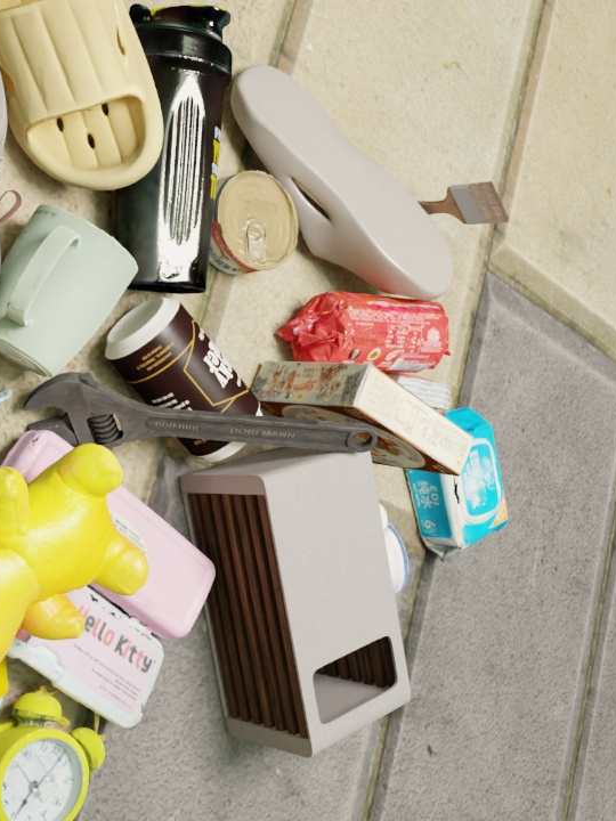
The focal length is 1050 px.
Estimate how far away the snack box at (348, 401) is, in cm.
92.1
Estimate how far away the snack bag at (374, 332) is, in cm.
98.2
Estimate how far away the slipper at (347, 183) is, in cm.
96.4
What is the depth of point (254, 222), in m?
0.885
